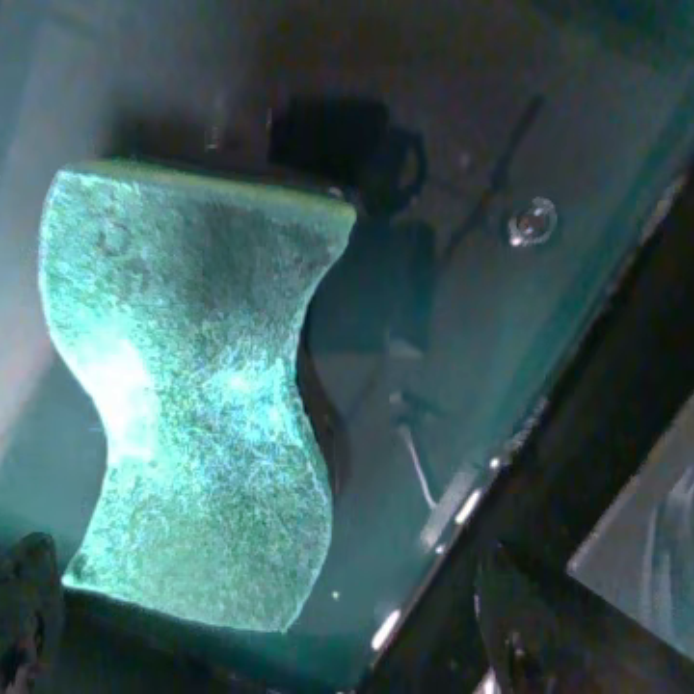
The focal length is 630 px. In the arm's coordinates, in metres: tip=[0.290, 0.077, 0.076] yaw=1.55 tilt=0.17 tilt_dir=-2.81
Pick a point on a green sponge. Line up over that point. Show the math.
Green sponge: pixel (186, 259)
Spot straight below the gripper: (280, 415)
Error right in the picture ≈ -0.021 m
Error up in the picture ≈ 0.039 m
Picture right, in the arm's axes = (cos(yaw), sin(yaw)) = (cos(1.55), sin(1.55)) = (0.021, 1.000)
Picture up, in the arm's axes = (-sin(yaw), cos(yaw)) = (-1.000, 0.021)
Move = error right × picture right + error up × picture up = -0.021 × (0.021, 1.000) + 0.039 × (-1.000, 0.021) = (-0.039, -0.020) m
Target = tip + move = (0.290, 0.077) + (-0.039, -0.020) = (0.251, 0.057) m
Distance to move = √((-0.039)² + (-0.020)²) = 0.044 m
Lined up before moving (within 0.02 m)? 0.044 ≥ 0.02, so no
